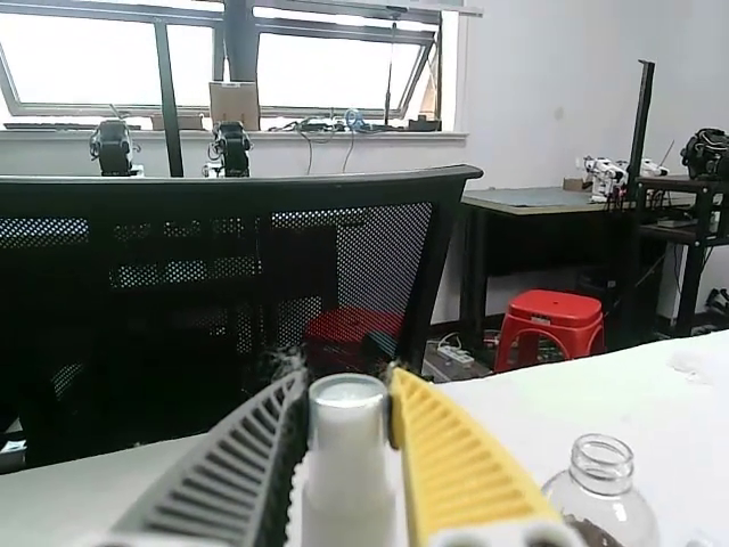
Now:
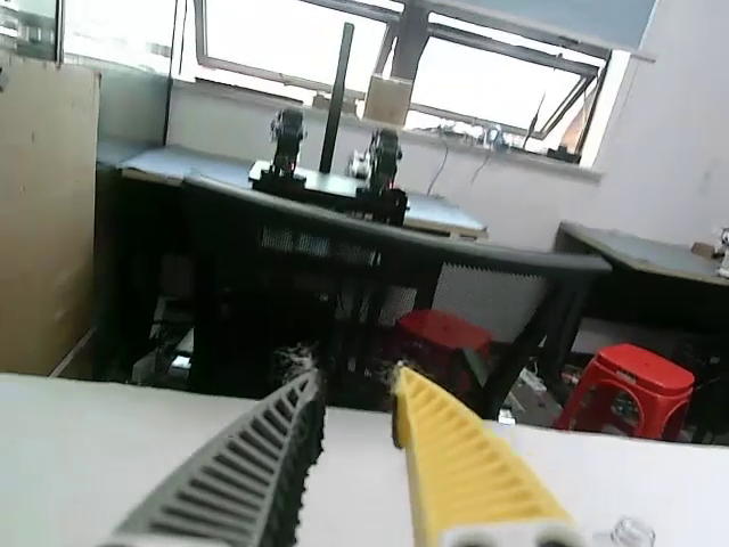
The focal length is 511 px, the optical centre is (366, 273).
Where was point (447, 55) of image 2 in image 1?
[283, 48]
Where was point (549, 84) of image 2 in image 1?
[392, 57]
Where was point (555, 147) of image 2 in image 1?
[415, 117]
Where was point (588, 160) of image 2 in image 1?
[448, 123]
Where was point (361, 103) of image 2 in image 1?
[208, 117]
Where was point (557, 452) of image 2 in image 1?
[485, 404]
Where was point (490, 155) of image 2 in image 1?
[354, 139]
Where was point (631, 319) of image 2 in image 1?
[529, 265]
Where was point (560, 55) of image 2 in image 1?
[394, 25]
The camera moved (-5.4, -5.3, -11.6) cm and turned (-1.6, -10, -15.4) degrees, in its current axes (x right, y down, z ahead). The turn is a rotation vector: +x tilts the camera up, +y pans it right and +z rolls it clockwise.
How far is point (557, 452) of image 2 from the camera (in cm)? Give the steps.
Same point in image 1: (485, 404)
Lens distortion: small
Without the rotation = (485, 404) rotated by (1.6, 10, 15.4) degrees = (542, 436)
Parallax in y = 436 - 452 = -16 px
Pixels from centre = 436 - 273 = 163 px
Depth = (focal length * move down - pixels from centre * move ahead) / parallax = (511 * (-5.3) - 163 * (-11.6)) / (-16) = (-2708.3 - (-1890.8)) / (-16) = -817.5 / (-16) = 51.1 cm
